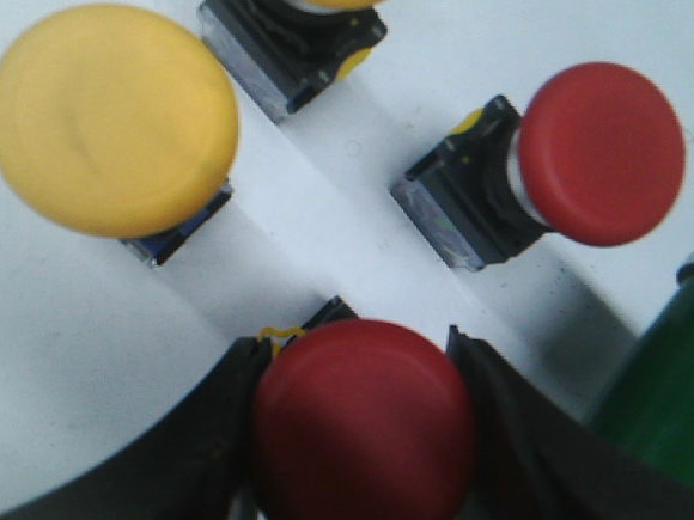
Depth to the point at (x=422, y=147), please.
18.9 cm
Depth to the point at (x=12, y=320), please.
15.6 cm
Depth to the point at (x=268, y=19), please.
13.0 cm
